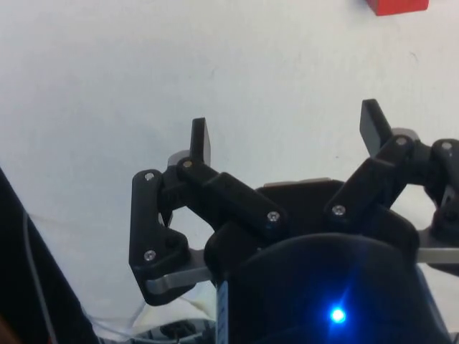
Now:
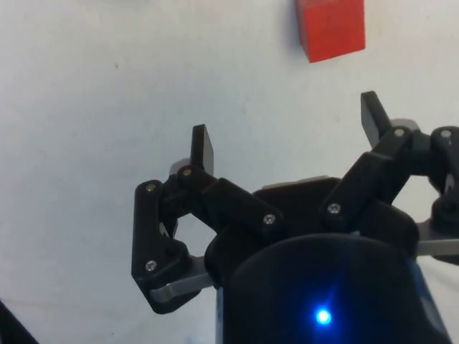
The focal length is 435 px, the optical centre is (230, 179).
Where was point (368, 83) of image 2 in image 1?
[417, 45]
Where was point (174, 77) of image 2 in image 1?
[242, 17]
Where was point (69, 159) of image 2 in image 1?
[127, 86]
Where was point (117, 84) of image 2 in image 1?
[188, 17]
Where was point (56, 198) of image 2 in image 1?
[107, 123]
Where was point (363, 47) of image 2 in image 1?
[426, 8]
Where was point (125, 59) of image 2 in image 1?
out of view
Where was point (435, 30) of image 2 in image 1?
out of view
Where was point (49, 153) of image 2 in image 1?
[110, 78]
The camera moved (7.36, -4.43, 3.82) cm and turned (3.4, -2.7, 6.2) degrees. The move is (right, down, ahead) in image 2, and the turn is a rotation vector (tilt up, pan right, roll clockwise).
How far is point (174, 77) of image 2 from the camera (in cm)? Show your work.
Match in image 1: (242, 17)
Lens distortion: small
Without the rotation = (242, 17) rotated by (-3.4, 2.7, -6.2) degrees = (246, 44)
Parallax in x = 246 - 174 = 72 px
Pixels from centre = 246 - 230 = 16 px
Depth = (focal length * move right - pixels from centre * move ahead) / parallax = (435 * 7.36 - 16 * 3.82) / 72 = (3201.6 - 61.12) / 72 = 3140.48 / 72 = 43.6 cm
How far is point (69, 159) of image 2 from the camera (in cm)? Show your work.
Match in image 1: (127, 86)
Lens distortion: small
Without the rotation = (127, 86) rotated by (-3.4, 2.7, -6.2) degrees = (141, 124)
Parallax in x = 141 - 69 = 72 px
Pixels from centre = 141 - 230 = -89 px
Depth = (focal length * move right - pixels from centre * move ahead) / parallax = (435 * 7.36 - (-89) * 3.82) / 72 = (3201.6 - (-339.98)) / 72 = 3541.58 / 72 = 49.2 cm
